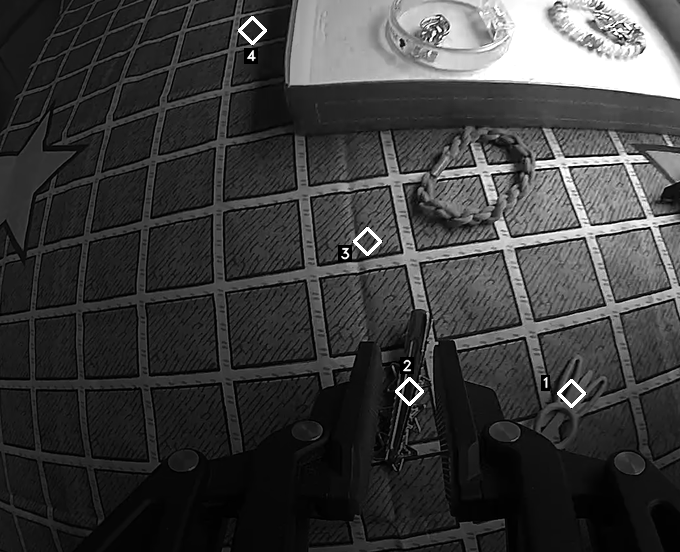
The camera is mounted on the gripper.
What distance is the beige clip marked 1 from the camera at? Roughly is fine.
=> About 6 inches.
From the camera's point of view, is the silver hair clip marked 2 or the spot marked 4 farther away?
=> The spot marked 4.
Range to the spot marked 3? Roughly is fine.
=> About 7 inches.
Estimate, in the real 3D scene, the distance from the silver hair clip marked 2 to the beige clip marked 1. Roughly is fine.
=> About 3 inches.
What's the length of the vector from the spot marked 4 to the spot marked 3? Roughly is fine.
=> About 7 inches.
